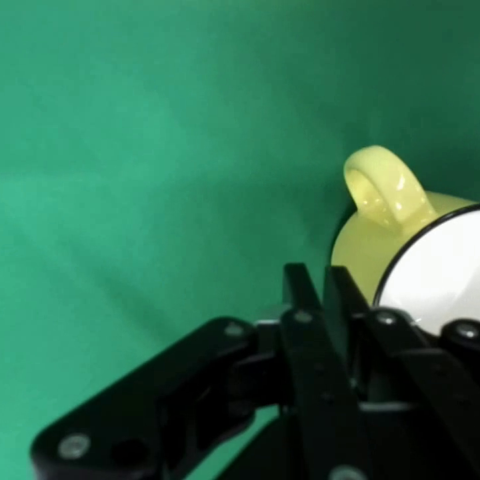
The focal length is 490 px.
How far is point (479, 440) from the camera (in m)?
0.077
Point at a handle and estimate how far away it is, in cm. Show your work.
Pixel: (387, 192)
Opposite edges: (358, 151), (412, 232)
Apparent size = √((412 − 358)² + (232 − 151)²) = 97 px
Real size ≈ 4.4 cm
Distance = focal length × real size / apparent size = 490 × 4.4 / 97 = 22.2 cm
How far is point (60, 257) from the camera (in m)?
0.276
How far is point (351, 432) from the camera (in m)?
0.079
